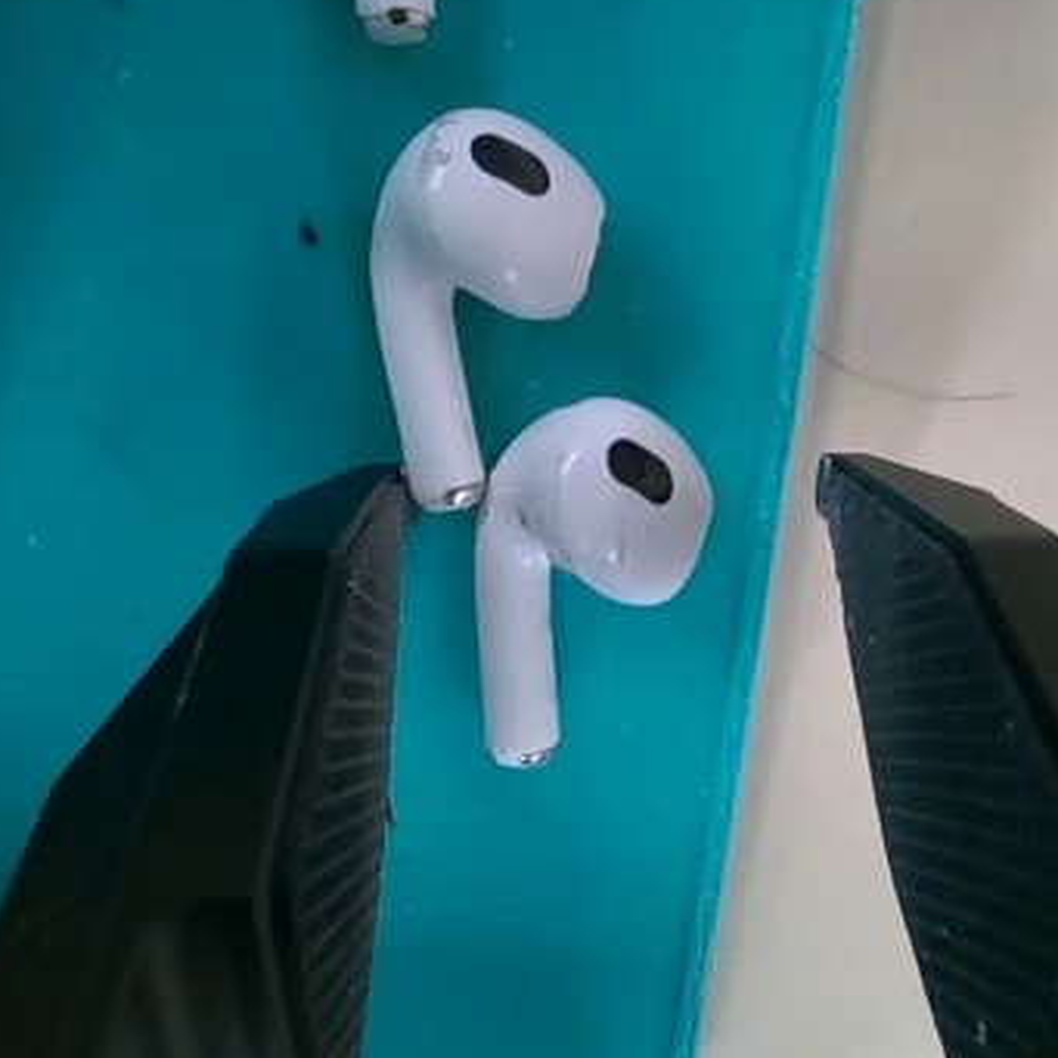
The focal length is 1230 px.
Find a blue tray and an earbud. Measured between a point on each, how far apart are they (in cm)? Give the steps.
Blue tray: at (29, 336), depth ≈ 11.3 cm
Earbud: at (603, 494), depth ≈ 10.5 cm
Gap across the image ≈ 5.4 cm
Depth gap = 11.3 − 10.5 = 0.8 cm
Straight-line distance = √(gap across the image² + depth gap²) = √(5.4² + 0.8²) = 5.5 cm
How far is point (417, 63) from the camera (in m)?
0.116
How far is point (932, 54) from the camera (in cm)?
12.9
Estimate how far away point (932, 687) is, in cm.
7.8
